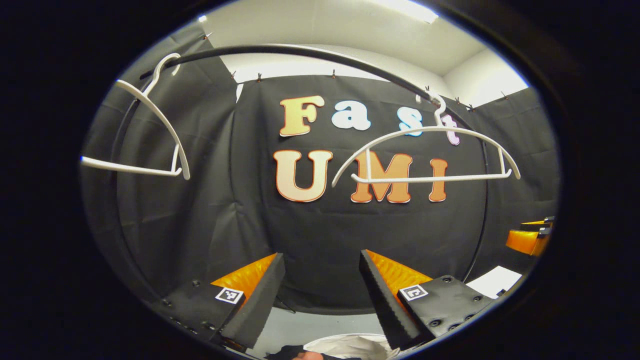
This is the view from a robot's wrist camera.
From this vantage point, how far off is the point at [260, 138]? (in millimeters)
911 millimeters
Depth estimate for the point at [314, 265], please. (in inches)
33 inches
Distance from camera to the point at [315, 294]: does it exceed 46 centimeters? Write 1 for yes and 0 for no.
1
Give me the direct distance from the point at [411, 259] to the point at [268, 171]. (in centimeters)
105 centimeters
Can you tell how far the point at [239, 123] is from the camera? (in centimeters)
89 centimeters
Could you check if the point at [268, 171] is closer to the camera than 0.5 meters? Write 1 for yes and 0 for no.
0
